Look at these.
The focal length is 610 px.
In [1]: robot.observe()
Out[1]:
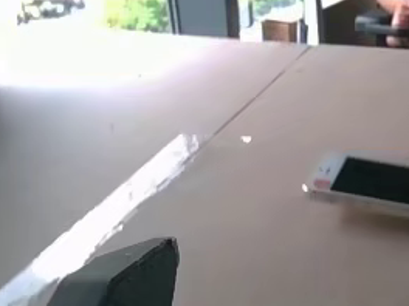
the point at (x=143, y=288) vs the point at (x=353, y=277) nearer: point at (x=143, y=288)
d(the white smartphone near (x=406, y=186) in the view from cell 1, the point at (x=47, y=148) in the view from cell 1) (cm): 27.4
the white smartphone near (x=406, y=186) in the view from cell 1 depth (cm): 33.8
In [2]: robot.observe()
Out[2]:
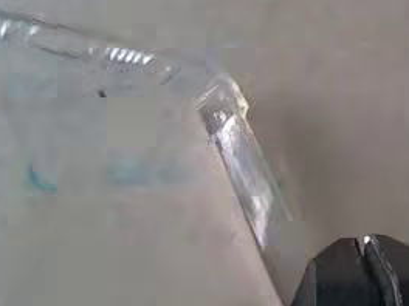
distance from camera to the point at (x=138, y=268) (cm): 11.2
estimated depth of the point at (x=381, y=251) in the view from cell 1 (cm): 31.2
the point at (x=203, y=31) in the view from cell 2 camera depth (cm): 13.3
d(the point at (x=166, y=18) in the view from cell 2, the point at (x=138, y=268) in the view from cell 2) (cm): 5.5
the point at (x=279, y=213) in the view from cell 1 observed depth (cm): 36.1
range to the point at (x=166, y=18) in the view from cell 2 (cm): 13.6
